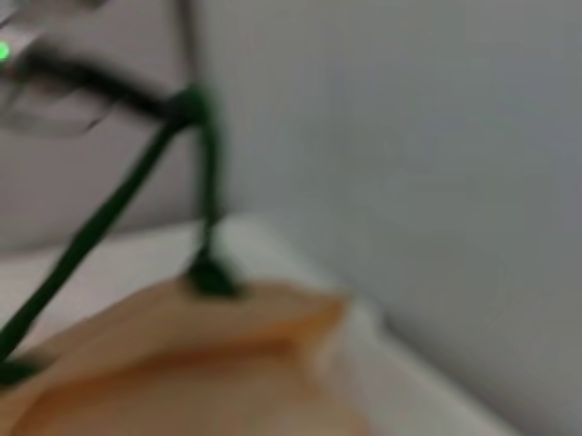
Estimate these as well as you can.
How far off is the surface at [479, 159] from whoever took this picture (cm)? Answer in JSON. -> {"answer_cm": 39.4}
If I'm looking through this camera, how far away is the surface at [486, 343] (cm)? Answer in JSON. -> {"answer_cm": 43.2}
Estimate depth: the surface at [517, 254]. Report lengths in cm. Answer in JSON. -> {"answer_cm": 38.7}
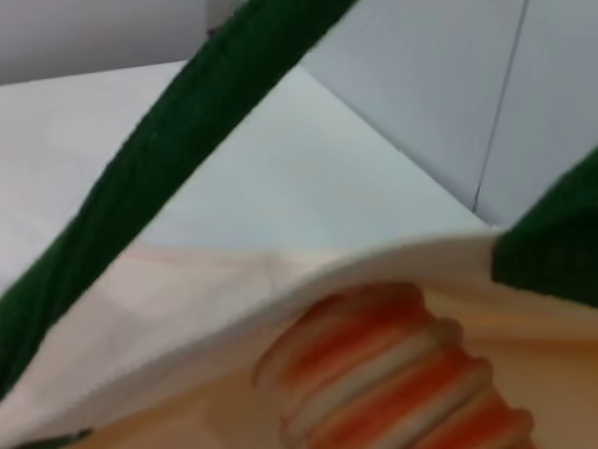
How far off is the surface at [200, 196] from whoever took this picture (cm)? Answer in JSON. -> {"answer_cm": 52.8}
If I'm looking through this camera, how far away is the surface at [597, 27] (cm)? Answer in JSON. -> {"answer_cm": 39.8}
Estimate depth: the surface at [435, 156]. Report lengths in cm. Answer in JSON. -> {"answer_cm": 55.5}
